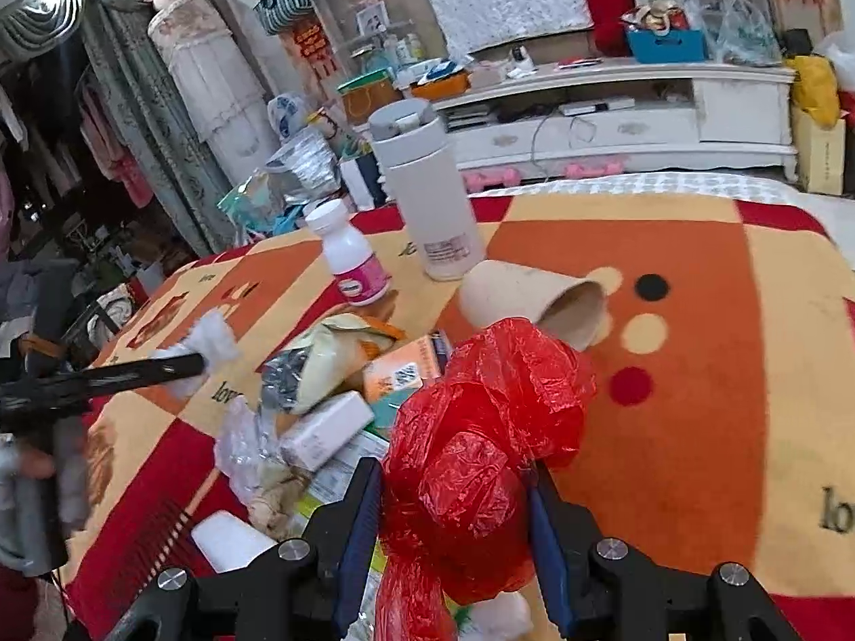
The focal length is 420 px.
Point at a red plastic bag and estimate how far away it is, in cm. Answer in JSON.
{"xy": [474, 453], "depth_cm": 10.4}
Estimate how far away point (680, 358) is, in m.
0.245
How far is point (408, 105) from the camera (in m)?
0.309
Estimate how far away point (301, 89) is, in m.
2.112
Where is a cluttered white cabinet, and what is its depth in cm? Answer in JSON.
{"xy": [610, 115], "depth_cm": 136.1}
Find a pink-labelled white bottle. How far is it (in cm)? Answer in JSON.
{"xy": [352, 264], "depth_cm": 39.8}
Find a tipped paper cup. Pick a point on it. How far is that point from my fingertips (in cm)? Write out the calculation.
Where the fingertips would meet: at (446, 478), depth ≈ 12.9 cm
Tipped paper cup: at (528, 301), depth ≈ 25.4 cm
Forward = object depth − fingertip depth = 25.4 − 12.9 = 12.5 cm
Right of the fingertips ≈ 5.2 cm
Down from the fingertips ≈ -7.5 cm
Straight-line distance = √(forward² + right² + down²) = √(12.5² + 5.2² + (-7.5)²) = 15.5 cm
